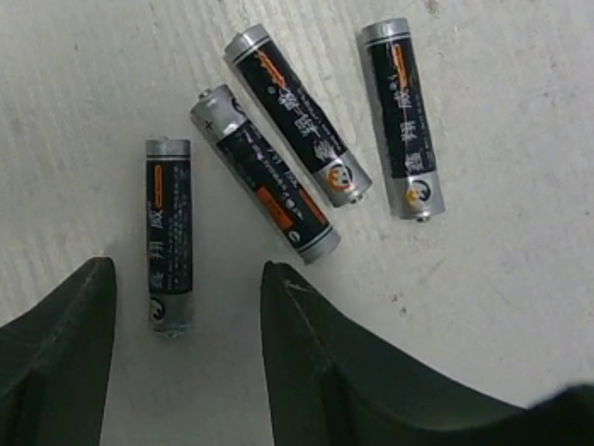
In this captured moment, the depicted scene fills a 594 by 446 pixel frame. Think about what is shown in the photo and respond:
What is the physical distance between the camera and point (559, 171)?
158 millimetres

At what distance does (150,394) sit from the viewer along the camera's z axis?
15.3cm

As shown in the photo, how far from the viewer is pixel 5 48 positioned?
14.1 centimetres

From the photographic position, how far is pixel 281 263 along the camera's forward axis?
14.6 centimetres

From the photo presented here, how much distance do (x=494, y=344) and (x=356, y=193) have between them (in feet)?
0.160

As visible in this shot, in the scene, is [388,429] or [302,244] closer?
[388,429]

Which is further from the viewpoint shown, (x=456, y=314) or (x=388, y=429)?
(x=456, y=314)

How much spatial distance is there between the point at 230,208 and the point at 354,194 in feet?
0.090

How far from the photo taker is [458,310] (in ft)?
0.522

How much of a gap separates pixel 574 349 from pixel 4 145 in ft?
0.450

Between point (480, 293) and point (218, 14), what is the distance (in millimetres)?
86

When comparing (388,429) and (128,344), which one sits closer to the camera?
(388,429)

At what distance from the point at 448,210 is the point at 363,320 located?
3.1 centimetres

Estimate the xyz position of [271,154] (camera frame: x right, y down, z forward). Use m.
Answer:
(-0.006, -0.015, 0.143)

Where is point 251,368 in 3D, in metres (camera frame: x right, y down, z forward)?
(-0.011, 0.033, 0.155)

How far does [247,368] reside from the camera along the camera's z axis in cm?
15.5

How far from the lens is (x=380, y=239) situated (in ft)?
0.509

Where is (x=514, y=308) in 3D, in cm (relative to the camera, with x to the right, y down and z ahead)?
(4.8, 1.9, 16.0)

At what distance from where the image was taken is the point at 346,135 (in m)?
0.152

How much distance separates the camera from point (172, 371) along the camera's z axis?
153mm

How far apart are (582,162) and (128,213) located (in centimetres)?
10.2

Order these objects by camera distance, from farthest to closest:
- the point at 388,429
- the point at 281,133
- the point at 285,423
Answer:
the point at 281,133 > the point at 285,423 > the point at 388,429

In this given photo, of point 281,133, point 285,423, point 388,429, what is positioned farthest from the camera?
point 281,133
